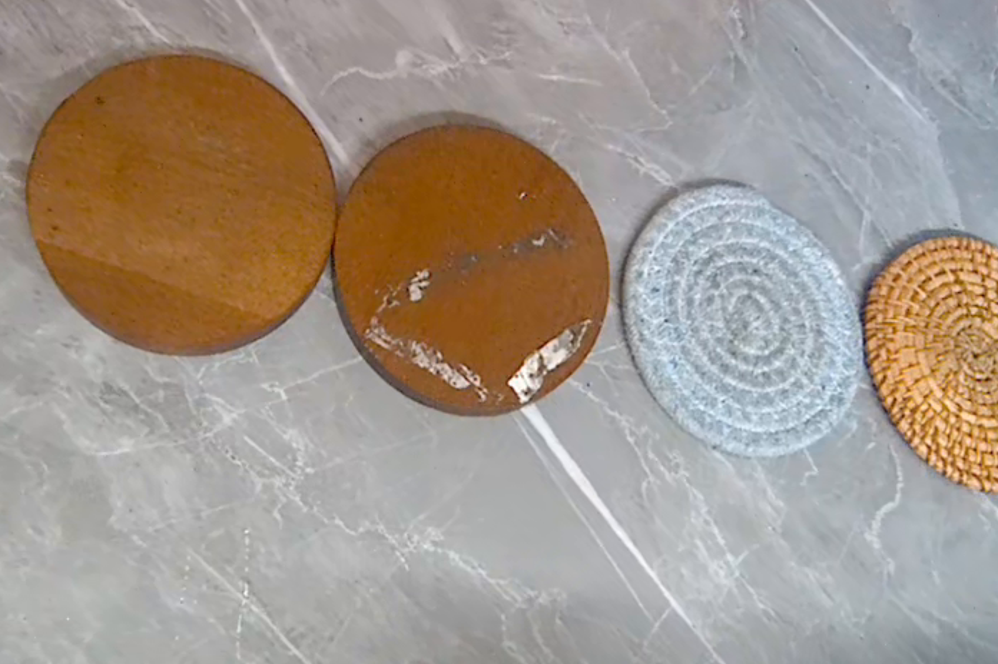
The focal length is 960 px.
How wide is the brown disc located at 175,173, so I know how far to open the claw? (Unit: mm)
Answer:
109 mm.
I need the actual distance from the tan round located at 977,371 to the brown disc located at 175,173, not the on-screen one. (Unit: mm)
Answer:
340 mm.
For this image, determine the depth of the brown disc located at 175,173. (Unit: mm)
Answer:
353 mm.
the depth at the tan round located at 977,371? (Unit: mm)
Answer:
413 mm.
